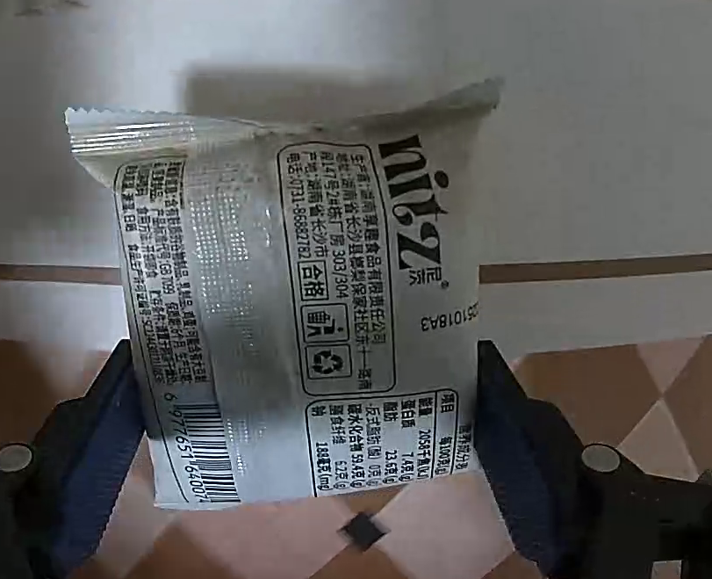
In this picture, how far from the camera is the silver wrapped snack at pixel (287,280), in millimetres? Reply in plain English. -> Looks like 97 mm.
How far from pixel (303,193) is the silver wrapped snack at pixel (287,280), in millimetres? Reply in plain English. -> Estimated: 16 mm.
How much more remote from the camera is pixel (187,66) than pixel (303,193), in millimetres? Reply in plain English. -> 33 mm behind.
